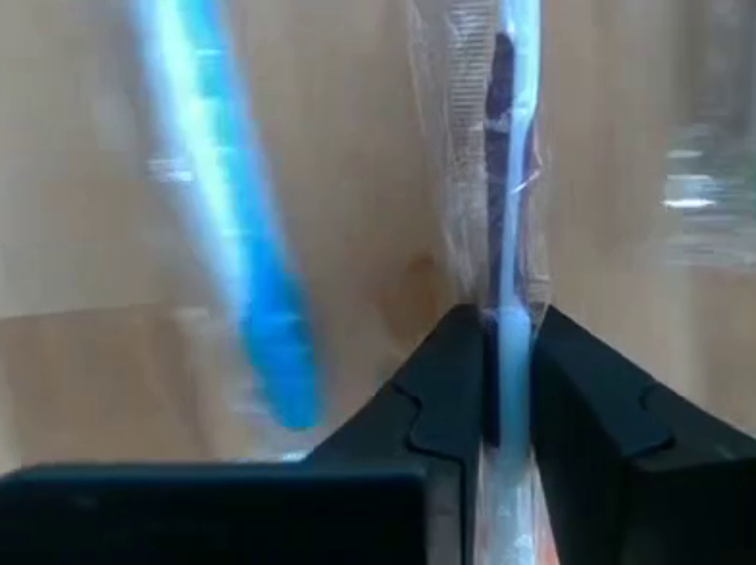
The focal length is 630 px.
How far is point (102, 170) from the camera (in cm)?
11.1
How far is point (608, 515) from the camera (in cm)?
6.3
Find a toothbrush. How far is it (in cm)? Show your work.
Pixel: (202, 122)
Edge pixels: (178, 160), (254, 139)
Size in the image = sqrt((254 - 178)**2 + (160 - 139)**2) = 79 px
True size ~ 1.4 cm
Distance from the camera = focal length * true size / size in the image = 630 * 1.4 / 79 = 11.2 cm
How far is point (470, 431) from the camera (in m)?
0.064
